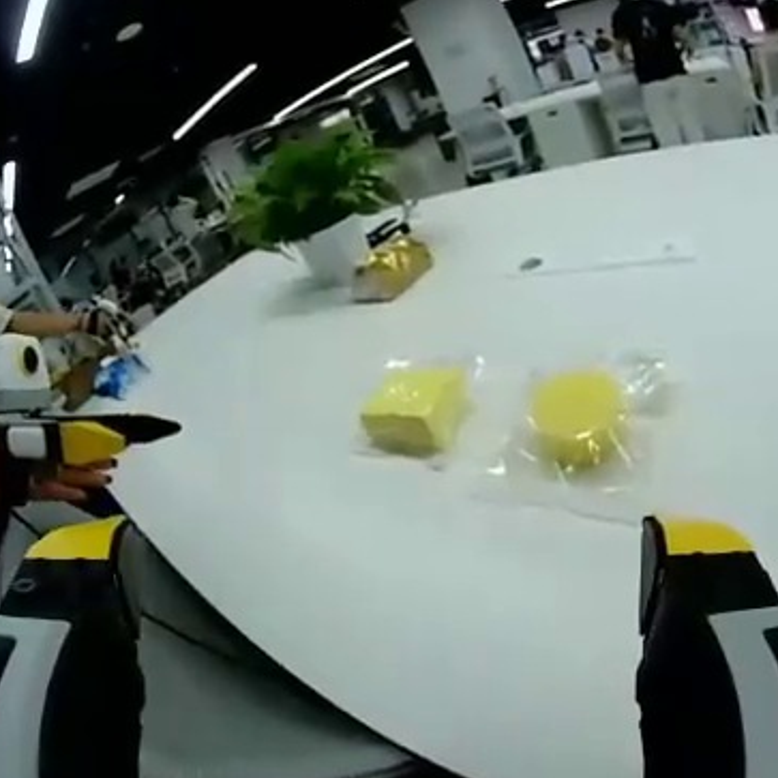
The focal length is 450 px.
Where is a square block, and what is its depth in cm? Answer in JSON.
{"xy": [414, 406], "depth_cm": 40.7}
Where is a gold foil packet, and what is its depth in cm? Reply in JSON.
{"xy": [393, 264], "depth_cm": 77.2}
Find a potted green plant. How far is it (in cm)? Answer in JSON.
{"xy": [316, 196], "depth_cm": 87.2}
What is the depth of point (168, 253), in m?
4.857
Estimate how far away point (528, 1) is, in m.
4.513
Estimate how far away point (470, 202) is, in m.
1.145
